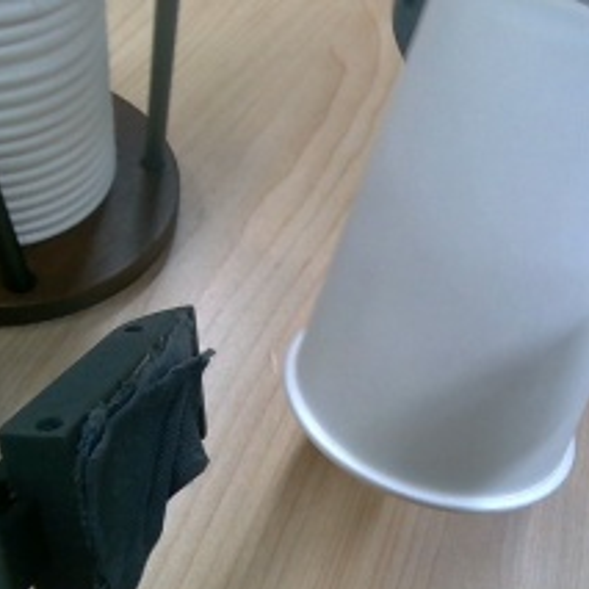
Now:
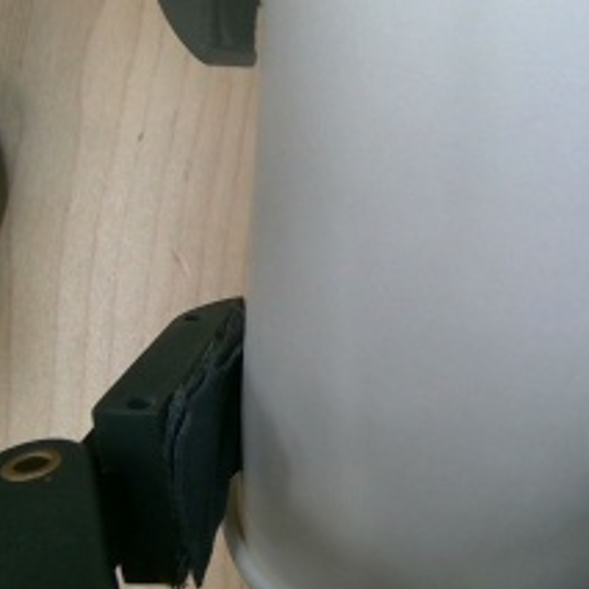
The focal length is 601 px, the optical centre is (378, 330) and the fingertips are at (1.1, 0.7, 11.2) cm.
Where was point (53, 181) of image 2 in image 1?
[202, 270]
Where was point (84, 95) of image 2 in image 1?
[249, 225]
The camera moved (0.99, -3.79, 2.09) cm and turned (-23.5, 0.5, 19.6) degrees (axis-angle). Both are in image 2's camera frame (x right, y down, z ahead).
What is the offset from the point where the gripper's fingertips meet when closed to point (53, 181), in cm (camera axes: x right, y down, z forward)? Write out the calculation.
Match in image 1: (202, 270)
Lens distortion: small
Corrected for the turn = (202, 270) rotated by (23.5, -0.5, -19.6) degrees = (120, 76)
Disparity in y = 76 − 181 = -105 px
Pixels from centre = 76 − 330 = -254 px
Depth = (focal length × move down − pixels from centre × move ahead) ÷ disparity = (601 × (-3.79) − (-254) × 2.09) ÷ (-105) = (-2277.79 − (-530.86)) ÷ (-105) = -1746.93 ÷ (-105) = 16.6 cm
Right of the camera = (x − centre x) × depth ÷ focal length = (53 − 378) × 16.6 ÷ 601 = -9.0 cm
Down from the camera = (y − centre y) × depth ÷ focal length = (181 − 330) × 16.6 ÷ 601 = -4.1 cm
From the fingertips = (right, down, depth) − fingertips = (-9.0, -4.1, 16.6) − (1.1, 0.7, 11.2) = (-10.1, -4.8, 5.4) cm
Would the fingertips close on that exact spot? no
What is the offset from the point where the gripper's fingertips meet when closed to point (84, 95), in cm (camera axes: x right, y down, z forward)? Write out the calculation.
Match in image 1: (249, 225)
Lens distortion: small
Corrected for the turn = (249, 225) rotated by (23.5, -0.5, -19.6) degrees = (144, 3)
Disparity in y = 3 − 95 = -92 px
Pixels from centre = 3 − 330 = -327 px
Depth = (focal length × move down − pixels from centre × move ahead) ÷ disparity = (601 × (-3.79) − (-327) × 2.09) ÷ (-92) = (-2277.79 − (-683.43)) ÷ (-92) = -1594.36 ÷ (-92) = 17.3 cm
Right of the camera = (x − centre x) × depth ÷ focal length = (84 − 378) × 17.3 ÷ 601 = -8.5 cm
Down from the camera = (y − centre y) × depth ÷ focal length = (95 − 330) × 17.3 ÷ 601 = -6.8 cm
From the fingertips = (right, down, depth) − fingertips = (-8.5, -6.8, 17.3) − (1.1, 0.7, 11.2) = (-9.6, -7.5, 6.1) cm
Would the fingertips close on that exact spot? no
